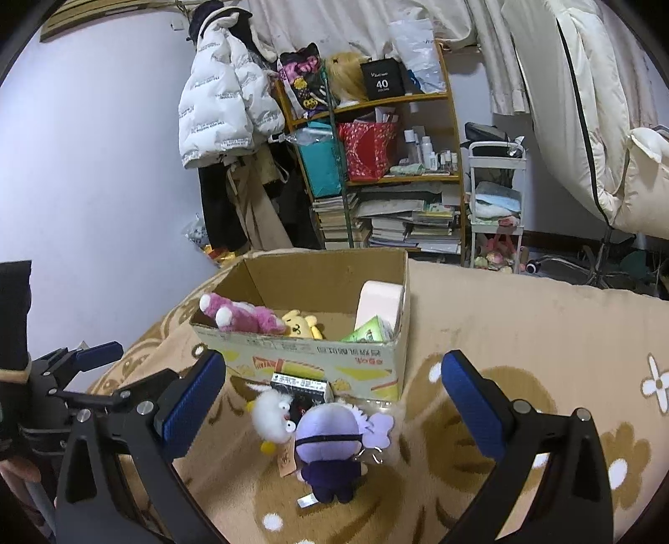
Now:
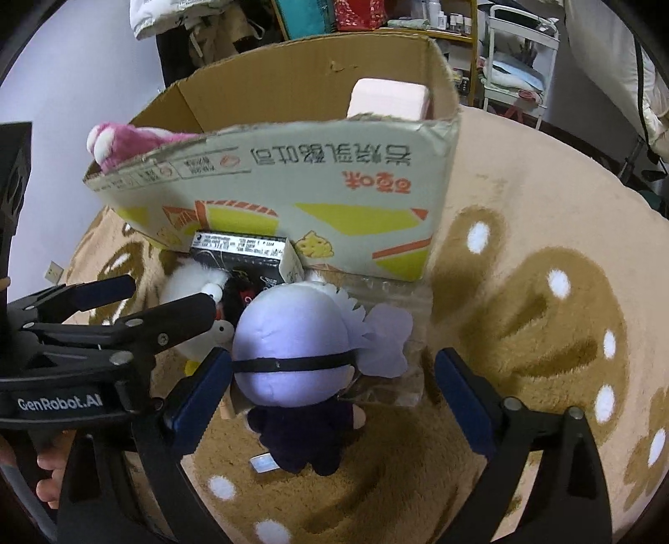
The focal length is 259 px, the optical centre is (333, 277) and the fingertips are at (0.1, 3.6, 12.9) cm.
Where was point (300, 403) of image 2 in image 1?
[332, 459]
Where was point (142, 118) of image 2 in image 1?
[224, 285]
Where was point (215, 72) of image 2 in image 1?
[272, 259]
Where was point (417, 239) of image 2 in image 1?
[390, 381]
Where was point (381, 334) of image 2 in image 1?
[376, 427]
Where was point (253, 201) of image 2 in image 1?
[312, 364]
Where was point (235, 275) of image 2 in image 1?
[297, 397]
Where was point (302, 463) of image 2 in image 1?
[331, 495]
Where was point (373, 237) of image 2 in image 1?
[370, 381]
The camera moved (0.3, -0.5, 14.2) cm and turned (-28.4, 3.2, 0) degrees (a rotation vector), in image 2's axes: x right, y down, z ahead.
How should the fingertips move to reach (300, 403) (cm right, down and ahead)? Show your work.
Same point in image 1: (332, 459)
Lens distortion: too large to triangulate
Estimated depth ≈ 11.0 cm
Right of the camera ≈ -1.6 cm
Down from the camera ≈ 5.9 cm
Offset = (right, down, depth) − fingertips = (-1.6, 5.9, 11.0) − (0.1, 3.6, 12.9) = (-1.7, 2.3, -1.9) cm
Would the fingertips close on that exact spot? maybe
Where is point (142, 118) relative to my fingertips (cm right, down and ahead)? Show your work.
Same point in image 1: (224, 285)
Lens distortion: too large to triangulate
Estimated depth ≈ 15.3 cm
Right of the camera ≈ -17.6 cm
Down from the camera ≈ -14.6 cm
Offset = (right, down, depth) − fingertips = (-17.6, -14.6, 15.3) − (0.1, 3.6, 12.9) = (-17.7, -18.2, 2.4) cm
Would the fingertips close on that exact spot? no
